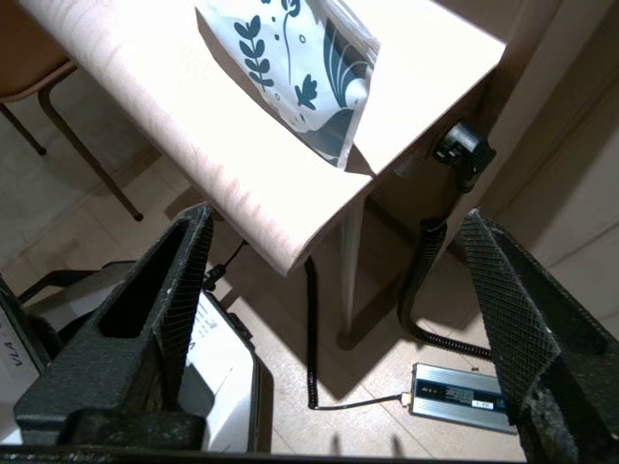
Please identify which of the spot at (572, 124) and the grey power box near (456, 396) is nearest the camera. spot at (572, 124)
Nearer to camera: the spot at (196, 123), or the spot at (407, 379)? spot at (196, 123)
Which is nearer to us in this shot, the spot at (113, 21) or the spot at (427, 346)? spot at (113, 21)
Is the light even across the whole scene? No, the tabletop is brightly lit while the area underneath it falls into dark shadow.
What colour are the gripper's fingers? The gripper's fingers are black.
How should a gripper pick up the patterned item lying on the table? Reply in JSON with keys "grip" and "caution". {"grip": "pinch it gently by a free edge", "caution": "it looks thin and flexible, so avoid squeezing hard or creasing it"}
